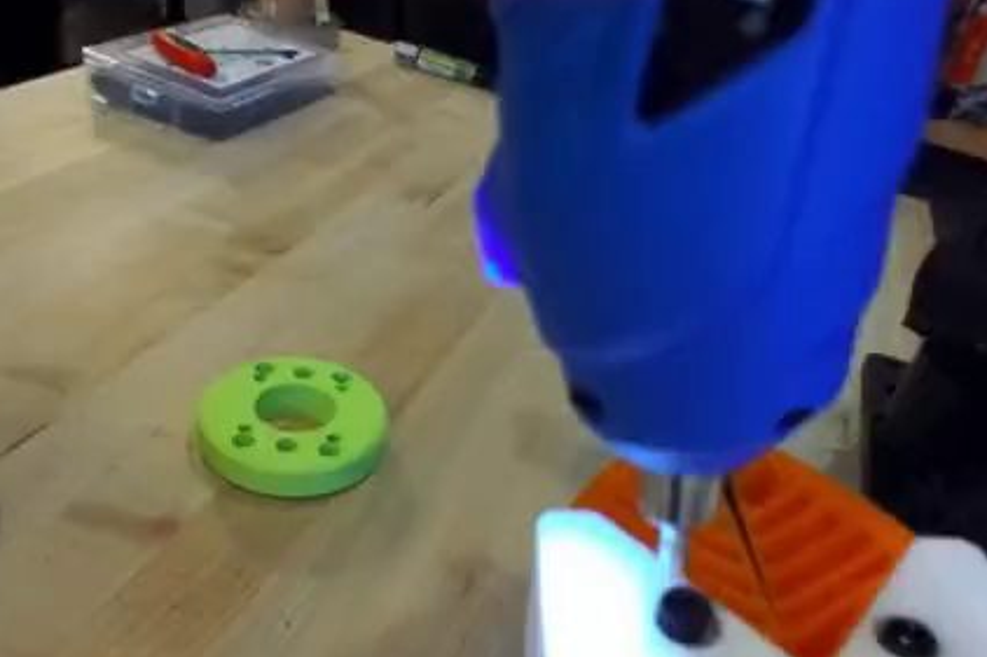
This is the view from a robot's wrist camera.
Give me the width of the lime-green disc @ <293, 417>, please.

85 mm

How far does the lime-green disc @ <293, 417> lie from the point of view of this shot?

424 mm

